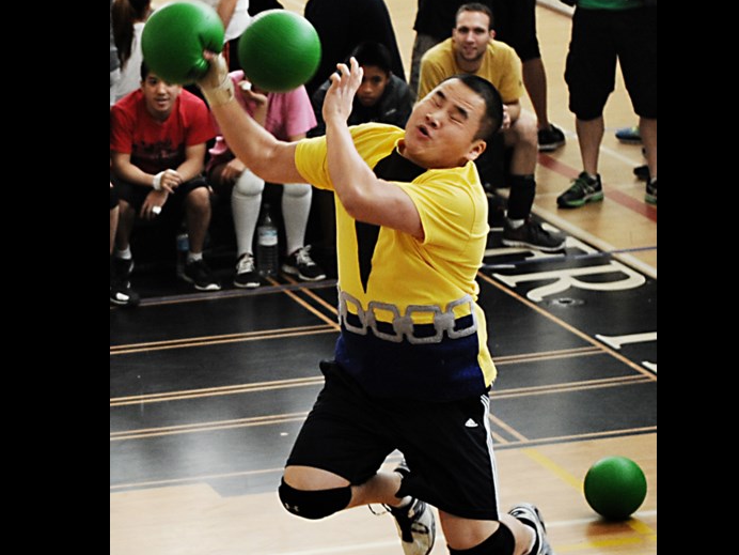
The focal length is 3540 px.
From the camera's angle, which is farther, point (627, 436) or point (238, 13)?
point (238, 13)

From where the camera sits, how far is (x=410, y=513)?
1119cm

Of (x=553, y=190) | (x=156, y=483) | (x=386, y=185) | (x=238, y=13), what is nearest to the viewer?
(x=386, y=185)

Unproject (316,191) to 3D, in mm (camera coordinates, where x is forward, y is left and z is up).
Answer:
(20205, 302, 488)

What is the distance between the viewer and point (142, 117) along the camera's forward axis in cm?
1854

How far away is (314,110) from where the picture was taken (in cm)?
1903

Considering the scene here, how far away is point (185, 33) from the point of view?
30.8ft

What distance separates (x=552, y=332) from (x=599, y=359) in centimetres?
73

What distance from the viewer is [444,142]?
31.9ft

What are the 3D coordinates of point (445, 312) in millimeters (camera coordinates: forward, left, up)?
(9968, -215, -99)

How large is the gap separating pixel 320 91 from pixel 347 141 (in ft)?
30.9

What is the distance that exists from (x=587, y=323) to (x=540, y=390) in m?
1.70

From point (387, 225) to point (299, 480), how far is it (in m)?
1.04

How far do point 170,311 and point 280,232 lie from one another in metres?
1.45

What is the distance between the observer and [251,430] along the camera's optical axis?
16267mm

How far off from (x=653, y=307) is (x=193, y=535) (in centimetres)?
545

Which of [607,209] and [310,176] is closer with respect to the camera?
[310,176]

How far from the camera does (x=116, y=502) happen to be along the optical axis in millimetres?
14941

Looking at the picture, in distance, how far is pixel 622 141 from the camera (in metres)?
24.9

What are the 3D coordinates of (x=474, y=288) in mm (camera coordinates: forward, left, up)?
(10225, -304, -31)

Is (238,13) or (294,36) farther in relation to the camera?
(238,13)

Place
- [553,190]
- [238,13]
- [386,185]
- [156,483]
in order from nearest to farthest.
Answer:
[386,185]
[156,483]
[238,13]
[553,190]

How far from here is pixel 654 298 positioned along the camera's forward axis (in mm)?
19447
